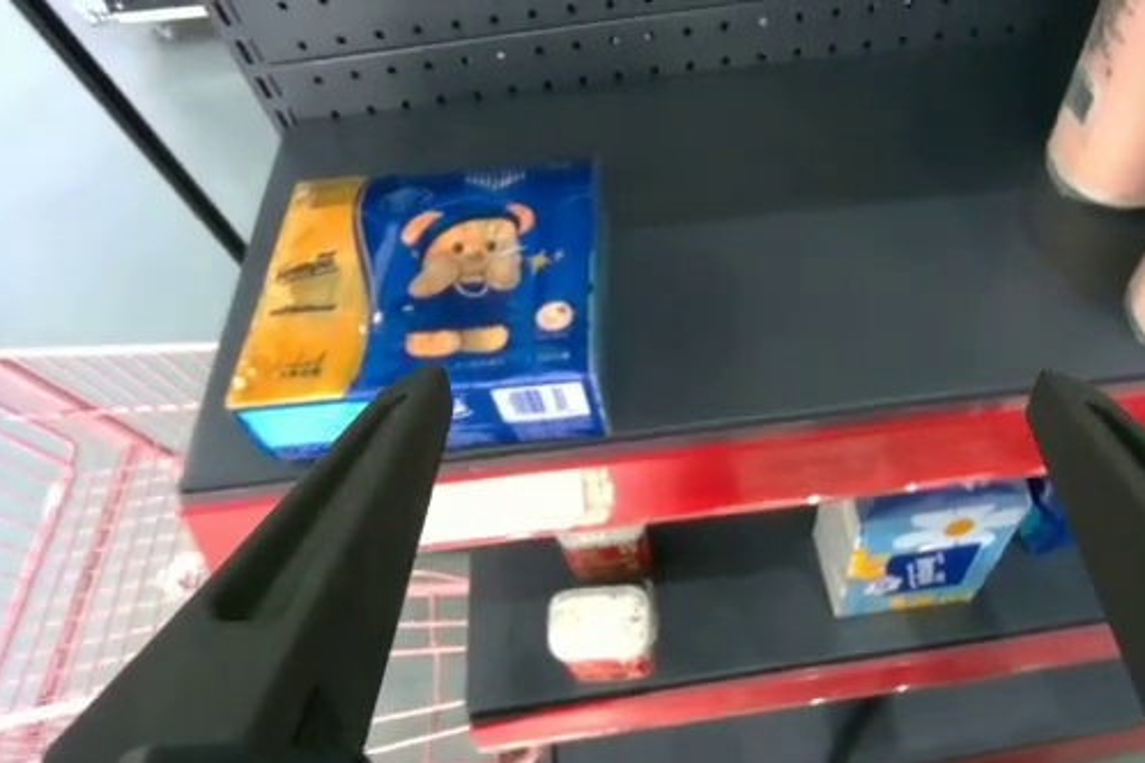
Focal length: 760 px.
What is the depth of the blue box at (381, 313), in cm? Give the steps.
Actual size: about 15.8 cm
Endpoints: (253, 321), (593, 300)
Size in pixels = sqrt((593 - 253)^2 + (321 - 300)^2) = 341 px
Distance = focal length * actual size / size in pixels = 760 * 15.8 / 341 = 35.2 cm
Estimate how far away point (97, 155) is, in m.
2.112
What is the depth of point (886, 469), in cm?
36.5
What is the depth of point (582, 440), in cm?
35.0
